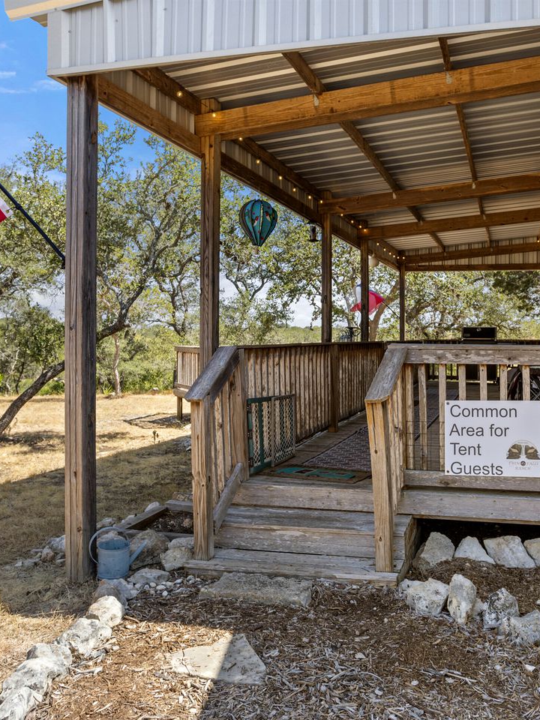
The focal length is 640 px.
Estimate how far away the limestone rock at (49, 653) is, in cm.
301.6
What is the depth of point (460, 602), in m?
3.461
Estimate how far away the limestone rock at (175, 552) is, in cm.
420.7
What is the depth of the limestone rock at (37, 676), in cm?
282.2
